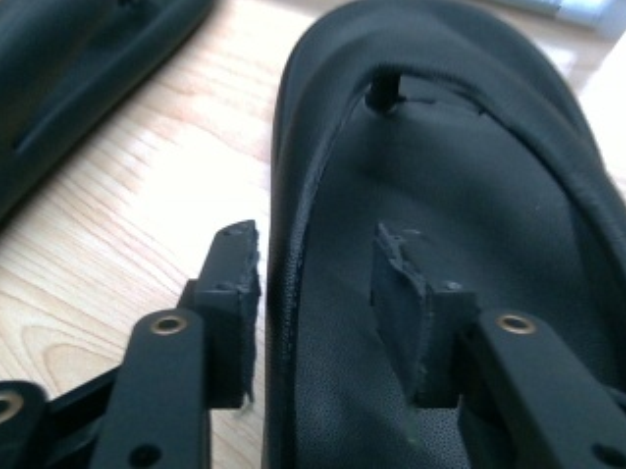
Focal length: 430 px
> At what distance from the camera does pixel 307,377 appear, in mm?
It's about 132 mm away.
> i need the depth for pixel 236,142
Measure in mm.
Approximately 191 mm.
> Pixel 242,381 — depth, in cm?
Maybe 7.6 cm.
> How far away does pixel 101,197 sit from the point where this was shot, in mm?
Maybe 186 mm.
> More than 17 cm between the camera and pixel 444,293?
No
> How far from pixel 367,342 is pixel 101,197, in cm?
It's about 13.3 cm.
